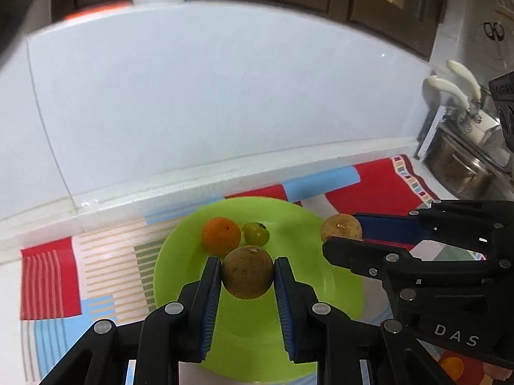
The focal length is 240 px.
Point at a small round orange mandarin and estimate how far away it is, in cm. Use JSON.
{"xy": [221, 235], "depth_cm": 24.0}
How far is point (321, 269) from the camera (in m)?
0.25
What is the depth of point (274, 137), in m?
0.30
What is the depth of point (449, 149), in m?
0.40
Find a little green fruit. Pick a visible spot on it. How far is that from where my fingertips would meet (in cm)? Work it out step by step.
Where the fingertips would meet: pixel (246, 265), depth ≈ 13.1 cm
Little green fruit: pixel (256, 233), depth ≈ 25.7 cm
Forward = object depth - fingertip depth = 25.7 - 13.1 = 12.6 cm
Right of the fingertips ≈ 1.0 cm
Down from the fingertips ≈ -0.1 cm
Straight-line distance = √(forward² + right² + down²) = √(12.6² + 1.0² + (-0.1)²) = 12.6 cm
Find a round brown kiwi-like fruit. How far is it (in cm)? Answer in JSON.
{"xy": [247, 272], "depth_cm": 10.4}
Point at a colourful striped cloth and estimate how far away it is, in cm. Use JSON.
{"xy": [51, 282], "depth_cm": 19.5}
